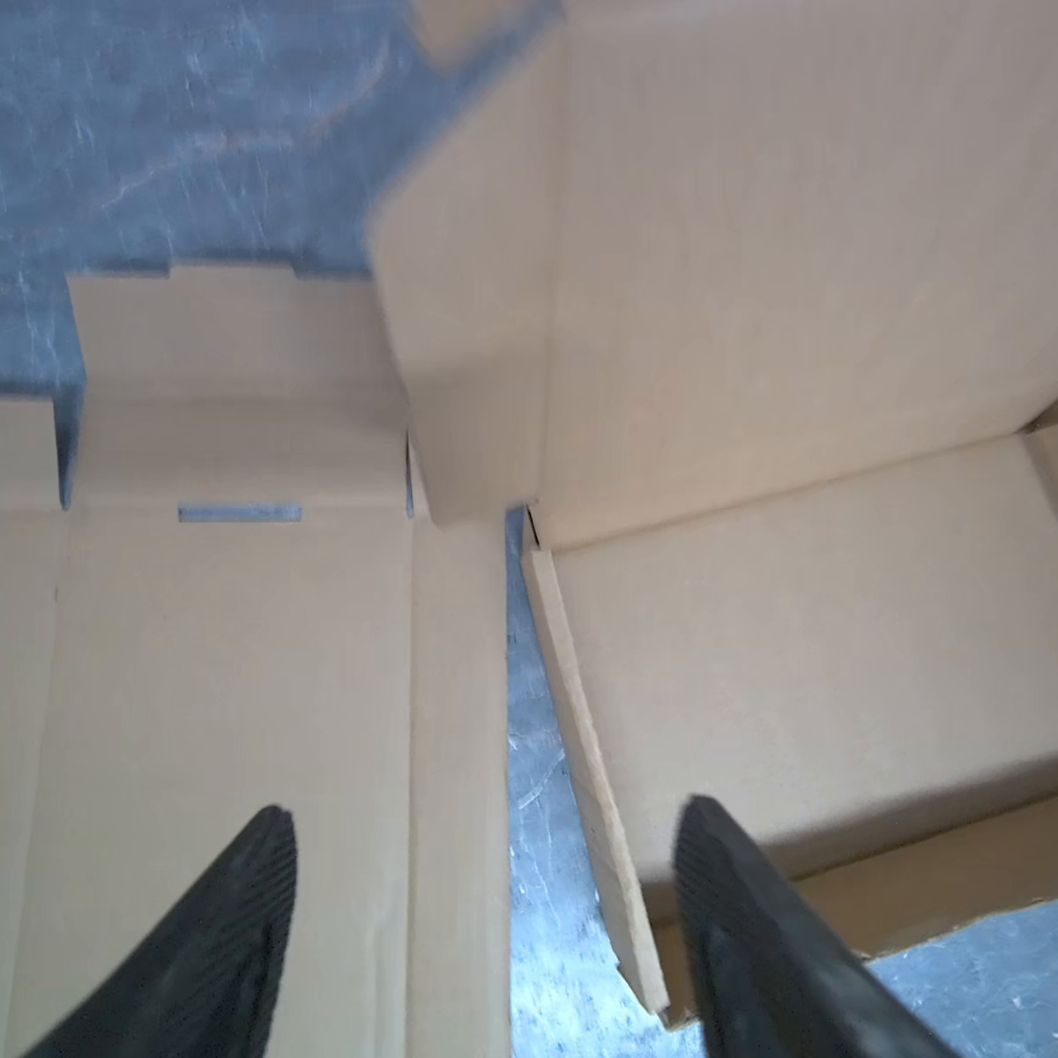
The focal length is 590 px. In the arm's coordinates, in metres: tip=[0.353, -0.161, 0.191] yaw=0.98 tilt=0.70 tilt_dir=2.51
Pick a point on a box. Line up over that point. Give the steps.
Box: at (766, 258)
Spot straight below the gripper: (467, 722)
Offset right in the image ~ 0.084 m
Offset up in the image ~ 0.130 m
Image right, in the arm's axes = (cos(yaw), sin(yaw)) = (cos(0.98), sin(0.98)) = (0.557, 0.830)
Image up, in the arm's axes = (-sin(yaw), cos(yaw)) = (-0.830, 0.557)
Move = offset right * image right + offset up * image up = 0.084 * (0.557, 0.830) + 0.130 * (-0.830, 0.557) = (-0.061, 0.142) m
New position = tip + move = (0.353, -0.161) + (-0.061, 0.142) = (0.292, -0.019) m
Length of the move = sqrt((-0.061)**2 + 0.142**2) = 0.155 m
Lined up to begin with (within 0.02 m)? 0.155 >= 0.02, so no
